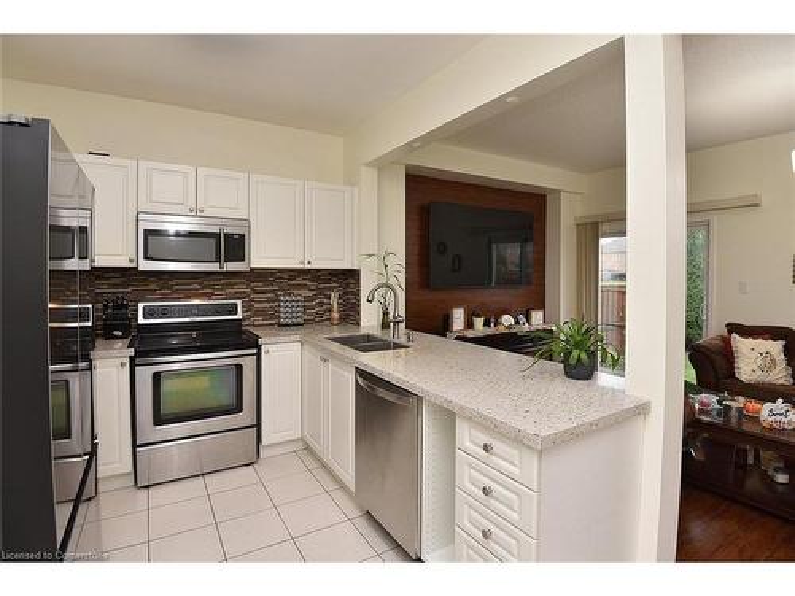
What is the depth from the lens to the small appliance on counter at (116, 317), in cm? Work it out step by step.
Edge pixels: (116, 294), (116, 339)
Real span across the view ~ 29.4 cm
Span in the image = 339 - 294 = 45 px
Focal length ~ 410 px
Distance = focal length * real span / span in the image = 410 * 29.4 / 45 = 267.9 cm
